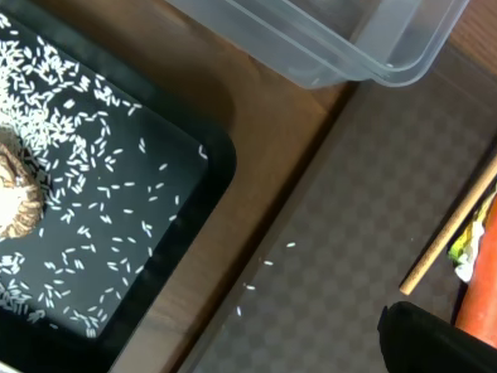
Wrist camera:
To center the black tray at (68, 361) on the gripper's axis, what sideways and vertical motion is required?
Aligning the claw with the black tray at (68, 361) in the end effector's frame takes 81 mm left and 157 mm down.

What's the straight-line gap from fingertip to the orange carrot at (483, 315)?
The fingertips are 307 mm from the orange carrot at (483, 315).

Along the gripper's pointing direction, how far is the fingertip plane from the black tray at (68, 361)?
121 mm from the fingertips.

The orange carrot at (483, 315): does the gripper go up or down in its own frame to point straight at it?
For pointing at the orange carrot at (483, 315), the required vertical shift in gripper coordinates is down.

